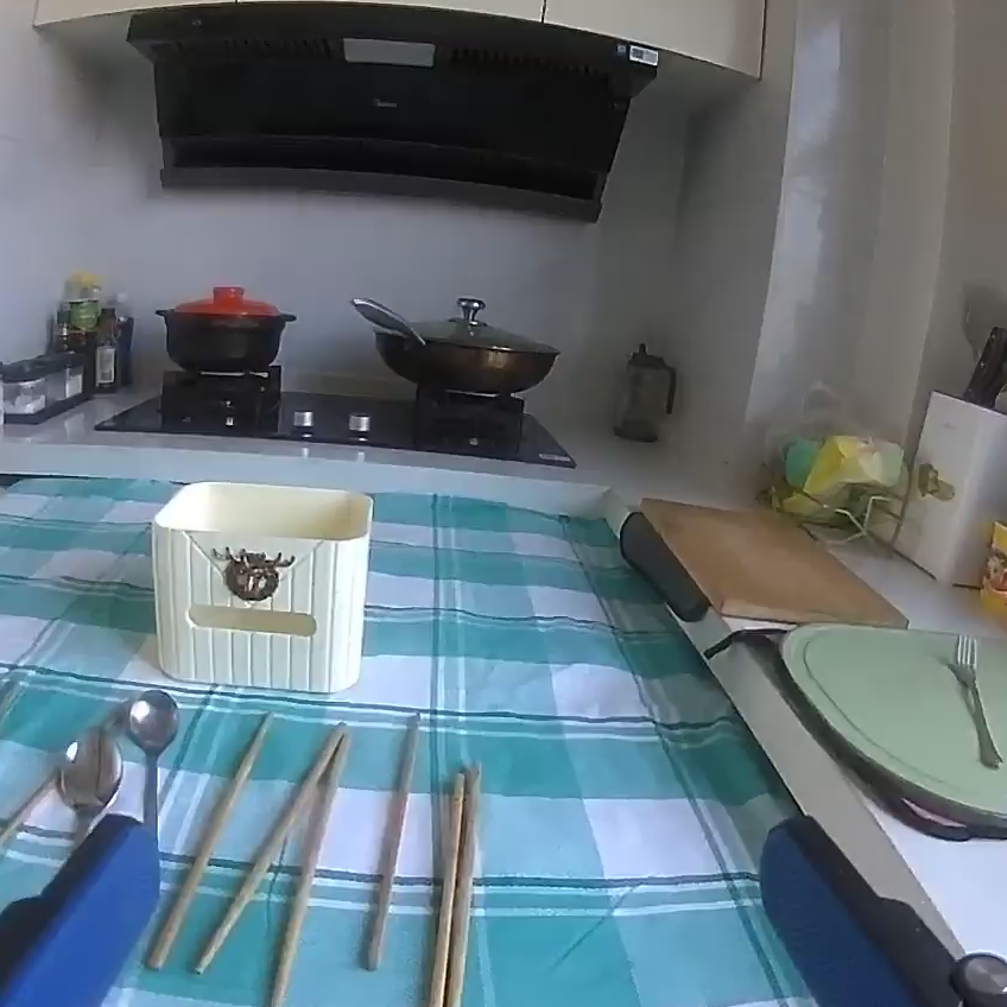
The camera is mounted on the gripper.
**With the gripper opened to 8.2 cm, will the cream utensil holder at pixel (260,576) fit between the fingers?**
no

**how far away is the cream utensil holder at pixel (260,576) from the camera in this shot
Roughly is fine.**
approximately 51 cm

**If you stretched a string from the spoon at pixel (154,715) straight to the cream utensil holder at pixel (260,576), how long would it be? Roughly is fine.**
approximately 12 cm

